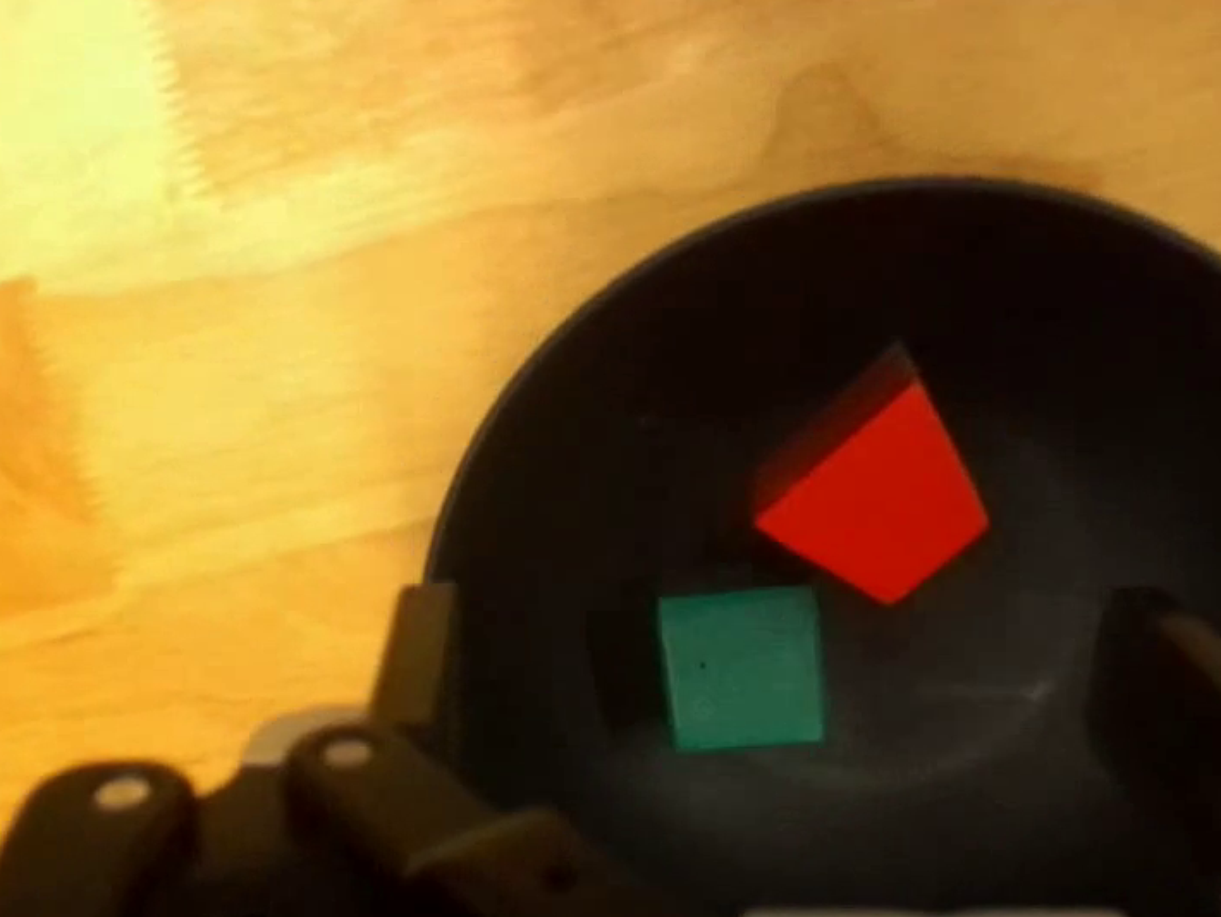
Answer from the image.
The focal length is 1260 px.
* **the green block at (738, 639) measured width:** 0.033 meters.
